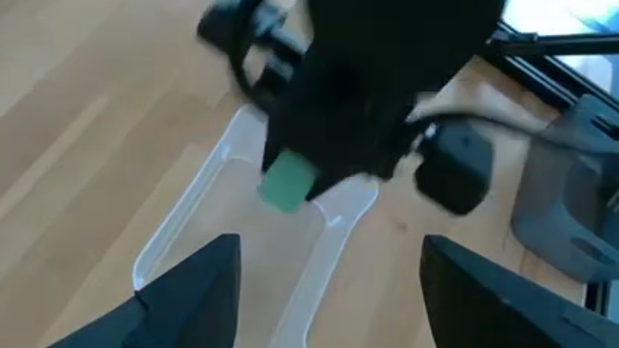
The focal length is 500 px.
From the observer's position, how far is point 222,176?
472 millimetres

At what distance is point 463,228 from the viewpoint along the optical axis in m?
0.565

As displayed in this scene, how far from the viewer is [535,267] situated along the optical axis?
58.2 cm

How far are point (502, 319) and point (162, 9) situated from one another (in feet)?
1.745

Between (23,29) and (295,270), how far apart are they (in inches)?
13.55

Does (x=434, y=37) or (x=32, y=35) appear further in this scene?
(x=32, y=35)

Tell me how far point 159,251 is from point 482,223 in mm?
364

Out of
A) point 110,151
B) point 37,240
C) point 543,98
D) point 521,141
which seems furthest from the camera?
point 543,98

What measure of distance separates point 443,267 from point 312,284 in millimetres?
382

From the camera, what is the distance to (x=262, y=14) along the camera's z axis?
0.291m

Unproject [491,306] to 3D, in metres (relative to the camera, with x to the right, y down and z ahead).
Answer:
(0.028, 0.021, 0.079)

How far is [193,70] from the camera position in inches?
20.15

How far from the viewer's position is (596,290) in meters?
0.600

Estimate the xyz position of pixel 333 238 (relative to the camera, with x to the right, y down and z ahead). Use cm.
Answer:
(2.3, 6.4, 49.2)

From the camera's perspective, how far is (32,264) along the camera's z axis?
371 mm

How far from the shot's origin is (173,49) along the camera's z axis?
0.514 metres

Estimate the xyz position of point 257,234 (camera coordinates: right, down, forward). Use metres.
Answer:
(-0.049, 0.057, 0.461)

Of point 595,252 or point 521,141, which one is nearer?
point 595,252

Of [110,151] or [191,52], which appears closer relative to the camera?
[110,151]

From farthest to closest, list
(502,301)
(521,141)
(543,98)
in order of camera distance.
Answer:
(543,98)
(521,141)
(502,301)

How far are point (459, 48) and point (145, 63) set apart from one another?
0.391 metres

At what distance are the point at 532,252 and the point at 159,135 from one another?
1.442ft

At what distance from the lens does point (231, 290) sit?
93 mm
